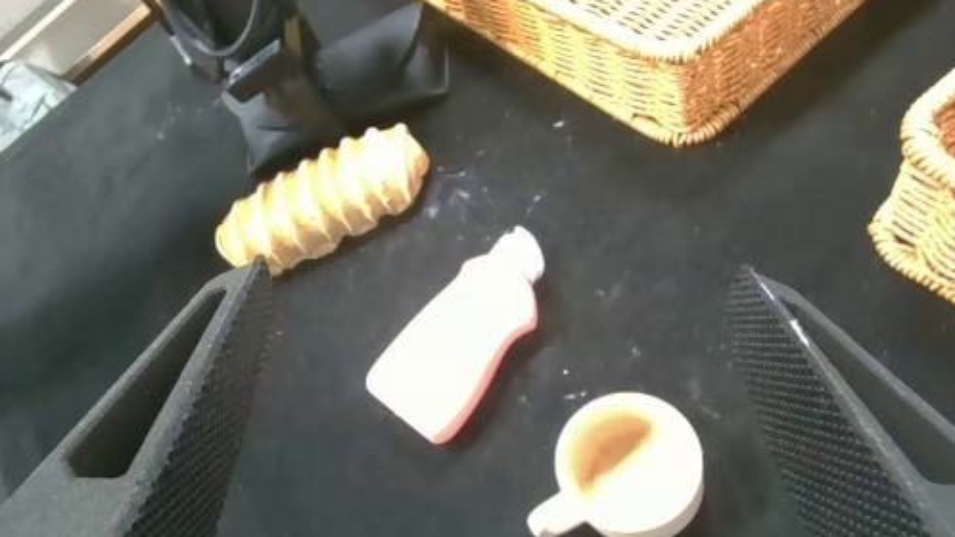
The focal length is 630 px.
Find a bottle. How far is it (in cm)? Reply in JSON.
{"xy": [428, 376], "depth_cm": 30.5}
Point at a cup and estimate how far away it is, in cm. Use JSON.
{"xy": [629, 453], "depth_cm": 27.5}
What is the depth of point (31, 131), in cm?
64.6
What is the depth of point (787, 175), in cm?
31.3
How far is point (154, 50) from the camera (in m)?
0.627
